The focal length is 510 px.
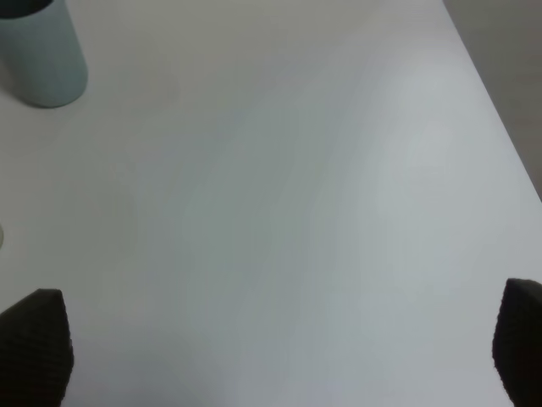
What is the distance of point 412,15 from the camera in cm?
59.6

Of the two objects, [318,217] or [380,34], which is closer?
[318,217]

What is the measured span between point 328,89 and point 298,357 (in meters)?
0.28

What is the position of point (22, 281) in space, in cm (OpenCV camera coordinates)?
(-17.3, 5.3, 36.1)

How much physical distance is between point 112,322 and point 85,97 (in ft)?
0.79

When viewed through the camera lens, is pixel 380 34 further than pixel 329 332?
Yes

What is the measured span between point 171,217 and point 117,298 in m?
0.07

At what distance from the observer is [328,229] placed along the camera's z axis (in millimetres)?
395

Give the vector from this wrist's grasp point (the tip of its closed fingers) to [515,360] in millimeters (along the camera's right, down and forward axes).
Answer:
(51, 5, -5)

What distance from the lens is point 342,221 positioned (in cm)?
40.0

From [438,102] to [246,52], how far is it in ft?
0.66

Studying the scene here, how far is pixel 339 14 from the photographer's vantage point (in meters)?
0.59

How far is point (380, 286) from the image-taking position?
366 mm

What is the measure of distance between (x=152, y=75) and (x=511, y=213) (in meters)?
0.35

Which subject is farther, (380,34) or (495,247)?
(380,34)

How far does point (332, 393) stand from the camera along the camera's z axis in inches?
12.58

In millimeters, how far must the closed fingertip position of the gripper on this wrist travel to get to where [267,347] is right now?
224

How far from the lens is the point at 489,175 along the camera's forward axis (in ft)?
1.46

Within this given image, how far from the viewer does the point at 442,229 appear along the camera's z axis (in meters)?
0.40

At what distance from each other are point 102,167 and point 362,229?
0.22 meters

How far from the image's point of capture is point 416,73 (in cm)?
53.0

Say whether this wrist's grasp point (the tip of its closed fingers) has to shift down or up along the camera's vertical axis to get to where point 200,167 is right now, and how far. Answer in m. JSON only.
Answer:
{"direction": "up", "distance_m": 0.061}

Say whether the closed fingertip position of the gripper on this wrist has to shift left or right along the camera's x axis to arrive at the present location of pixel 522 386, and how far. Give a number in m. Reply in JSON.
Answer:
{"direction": "right", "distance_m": 0.051}

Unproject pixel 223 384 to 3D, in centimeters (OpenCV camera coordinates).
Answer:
(-3.0, 11.1, 32.0)

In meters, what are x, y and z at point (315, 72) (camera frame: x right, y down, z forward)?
(0.043, -0.133, 0.524)
